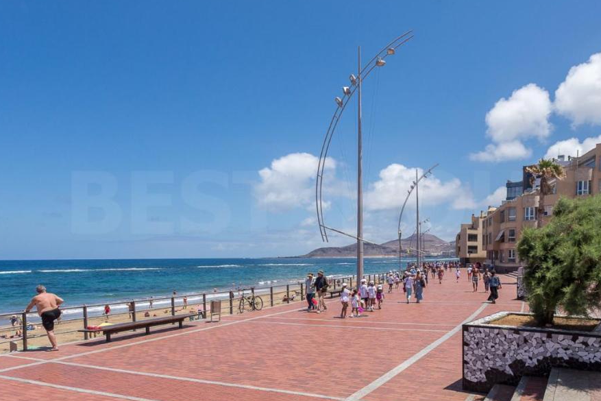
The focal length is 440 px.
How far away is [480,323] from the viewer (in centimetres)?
697

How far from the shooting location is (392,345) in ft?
34.2

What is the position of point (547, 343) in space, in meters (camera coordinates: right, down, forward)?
(3.71, 2.14, 6.08)

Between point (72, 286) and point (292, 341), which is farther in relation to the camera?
point (72, 286)

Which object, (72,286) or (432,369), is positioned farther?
(72,286)

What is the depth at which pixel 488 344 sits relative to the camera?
650 cm

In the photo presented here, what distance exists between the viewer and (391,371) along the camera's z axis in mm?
8060

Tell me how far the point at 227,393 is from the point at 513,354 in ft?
15.2

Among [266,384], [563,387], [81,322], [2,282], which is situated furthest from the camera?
[2,282]

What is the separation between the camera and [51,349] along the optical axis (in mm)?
11433

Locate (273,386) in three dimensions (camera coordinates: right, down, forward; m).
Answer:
(-0.43, 3.19, 7.45)

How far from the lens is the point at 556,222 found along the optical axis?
7039mm

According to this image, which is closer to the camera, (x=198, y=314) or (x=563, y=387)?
(x=563, y=387)

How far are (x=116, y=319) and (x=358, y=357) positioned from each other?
21.8 meters

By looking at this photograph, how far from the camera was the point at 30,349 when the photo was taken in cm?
1184

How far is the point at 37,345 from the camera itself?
16.3 m

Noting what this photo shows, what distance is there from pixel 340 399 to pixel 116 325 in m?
8.02

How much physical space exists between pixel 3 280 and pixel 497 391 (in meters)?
95.9

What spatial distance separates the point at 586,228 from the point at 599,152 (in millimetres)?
48291

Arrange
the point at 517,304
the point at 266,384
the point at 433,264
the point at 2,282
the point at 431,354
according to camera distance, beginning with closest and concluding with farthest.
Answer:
the point at 266,384
the point at 431,354
the point at 517,304
the point at 433,264
the point at 2,282

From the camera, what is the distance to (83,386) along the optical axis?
8.06m

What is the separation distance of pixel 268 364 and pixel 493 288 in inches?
515

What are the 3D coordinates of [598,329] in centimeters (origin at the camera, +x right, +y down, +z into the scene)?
(488, 211, 654)
